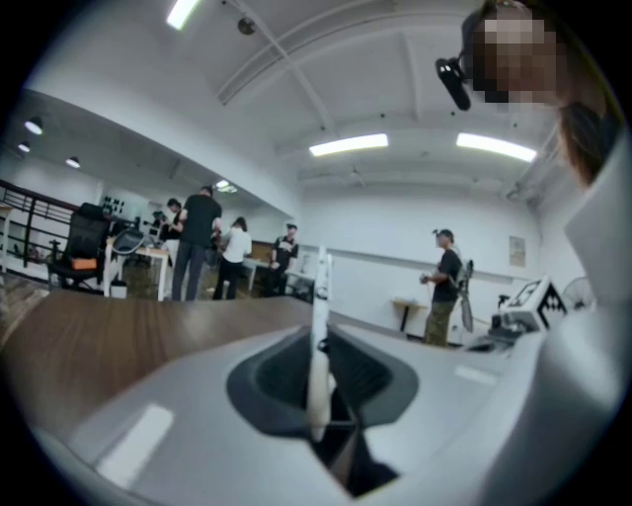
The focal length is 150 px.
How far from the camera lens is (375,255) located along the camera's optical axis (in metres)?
2.913

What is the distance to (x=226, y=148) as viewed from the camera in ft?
6.719

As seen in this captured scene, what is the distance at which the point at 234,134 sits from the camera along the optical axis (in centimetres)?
207.9

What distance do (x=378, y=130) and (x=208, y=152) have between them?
2722 millimetres

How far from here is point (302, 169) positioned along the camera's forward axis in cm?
357.0

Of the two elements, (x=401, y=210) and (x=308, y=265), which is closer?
(x=401, y=210)

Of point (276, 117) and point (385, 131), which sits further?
point (276, 117)

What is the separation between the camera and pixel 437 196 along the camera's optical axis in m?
2.389

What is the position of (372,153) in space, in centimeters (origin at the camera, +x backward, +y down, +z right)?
(-249.3, -193.8, 109.3)

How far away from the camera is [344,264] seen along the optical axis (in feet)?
10.580

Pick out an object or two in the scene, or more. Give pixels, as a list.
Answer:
- marker (319, 332)

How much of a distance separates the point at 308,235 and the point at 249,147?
2374 millimetres

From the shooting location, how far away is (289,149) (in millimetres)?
2752

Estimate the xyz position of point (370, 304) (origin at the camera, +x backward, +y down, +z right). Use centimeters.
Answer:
(-281.8, 105.5, 109.1)

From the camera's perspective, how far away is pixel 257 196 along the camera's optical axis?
2837mm

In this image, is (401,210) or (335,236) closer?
(401,210)

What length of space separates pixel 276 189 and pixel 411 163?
2.895 metres

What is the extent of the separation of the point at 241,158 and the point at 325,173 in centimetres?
186.1
